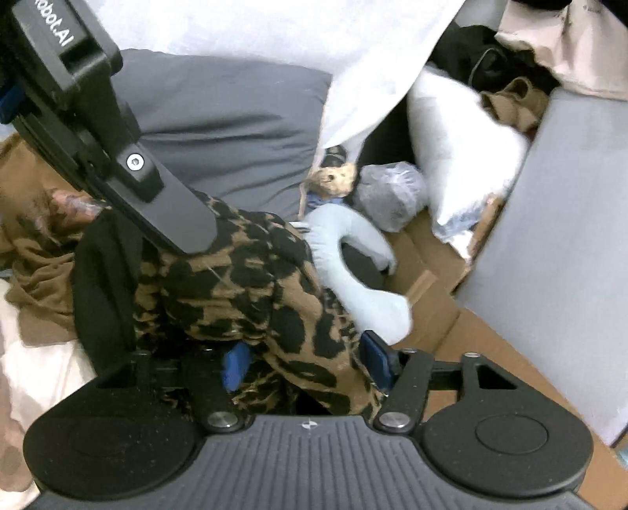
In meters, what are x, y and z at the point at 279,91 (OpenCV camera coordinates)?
(-0.063, -0.344, 0.495)

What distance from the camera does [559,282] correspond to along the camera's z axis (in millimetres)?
339

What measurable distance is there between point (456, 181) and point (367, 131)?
249 mm

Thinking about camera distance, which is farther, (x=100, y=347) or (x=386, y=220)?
(x=386, y=220)

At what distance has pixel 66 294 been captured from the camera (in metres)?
0.23

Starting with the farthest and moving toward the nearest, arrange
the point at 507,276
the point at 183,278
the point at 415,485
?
the point at 507,276 > the point at 183,278 > the point at 415,485

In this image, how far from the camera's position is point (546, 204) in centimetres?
38.9

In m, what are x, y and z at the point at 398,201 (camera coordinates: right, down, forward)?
(0.171, -0.130, 0.549)

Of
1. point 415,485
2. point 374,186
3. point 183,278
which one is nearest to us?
point 415,485

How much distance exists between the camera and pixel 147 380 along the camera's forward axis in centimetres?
6.9

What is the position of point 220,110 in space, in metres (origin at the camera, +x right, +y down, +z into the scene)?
(-0.160, -0.276, 0.443)

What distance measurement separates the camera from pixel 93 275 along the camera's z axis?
0.721 ft

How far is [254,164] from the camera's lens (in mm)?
493

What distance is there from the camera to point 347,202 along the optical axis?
2.182 feet

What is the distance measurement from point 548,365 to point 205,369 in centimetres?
47.0

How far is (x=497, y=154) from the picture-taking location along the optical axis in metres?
0.46

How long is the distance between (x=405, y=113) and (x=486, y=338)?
1.979 ft

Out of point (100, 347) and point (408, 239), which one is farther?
point (408, 239)

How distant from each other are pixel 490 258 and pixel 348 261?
27.5 cm

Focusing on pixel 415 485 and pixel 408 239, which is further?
pixel 408 239

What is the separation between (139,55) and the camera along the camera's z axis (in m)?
0.39

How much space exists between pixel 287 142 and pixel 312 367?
1.566 feet

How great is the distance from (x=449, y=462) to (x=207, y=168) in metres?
0.51
